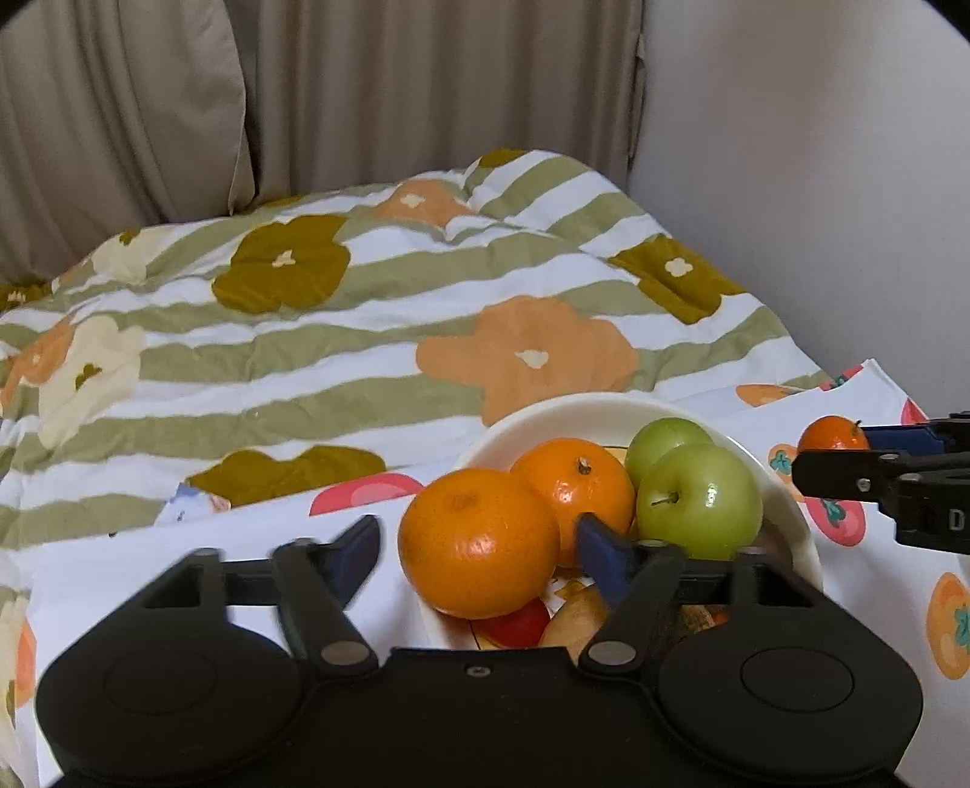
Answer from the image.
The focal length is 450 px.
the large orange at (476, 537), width around 5.4 centimeters
